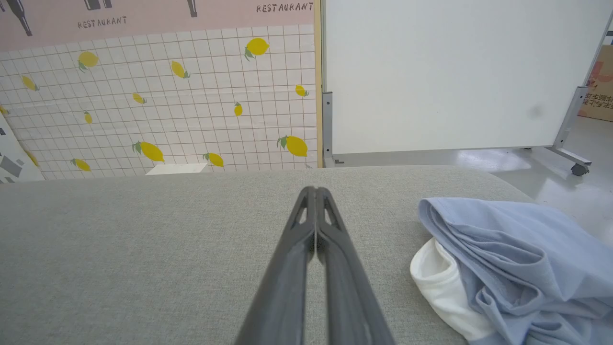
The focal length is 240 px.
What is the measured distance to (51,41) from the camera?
2.401 feet

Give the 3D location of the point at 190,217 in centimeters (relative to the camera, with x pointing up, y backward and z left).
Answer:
(-5.9, -31.3, 15.5)

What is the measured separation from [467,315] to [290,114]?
2.543ft

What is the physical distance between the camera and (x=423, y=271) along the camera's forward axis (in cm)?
22.5

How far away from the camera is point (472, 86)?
0.977 metres

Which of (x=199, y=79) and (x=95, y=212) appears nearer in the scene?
(x=95, y=212)

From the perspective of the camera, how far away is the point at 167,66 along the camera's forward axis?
0.782m

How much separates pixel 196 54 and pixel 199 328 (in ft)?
2.682

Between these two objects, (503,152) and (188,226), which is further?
(503,152)

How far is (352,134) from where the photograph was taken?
1081 mm

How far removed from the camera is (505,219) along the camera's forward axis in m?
0.214

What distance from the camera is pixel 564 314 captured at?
15.5 cm

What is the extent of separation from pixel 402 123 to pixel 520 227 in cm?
92.5

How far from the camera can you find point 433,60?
93.1 centimetres

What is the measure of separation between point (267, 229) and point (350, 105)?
845 millimetres

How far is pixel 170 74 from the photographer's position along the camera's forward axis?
0.796 meters

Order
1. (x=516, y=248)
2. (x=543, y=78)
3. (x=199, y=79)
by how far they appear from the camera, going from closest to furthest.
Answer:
(x=516, y=248)
(x=199, y=79)
(x=543, y=78)

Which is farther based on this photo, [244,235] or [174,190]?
[174,190]

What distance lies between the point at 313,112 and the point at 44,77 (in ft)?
3.185

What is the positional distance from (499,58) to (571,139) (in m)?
0.633

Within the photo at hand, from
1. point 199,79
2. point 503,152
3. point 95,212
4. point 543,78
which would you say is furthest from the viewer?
point 503,152

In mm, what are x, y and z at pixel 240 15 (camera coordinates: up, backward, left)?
(480, -713, 207)

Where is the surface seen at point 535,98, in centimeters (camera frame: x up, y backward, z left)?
(32.1, -99.8, -98.4)
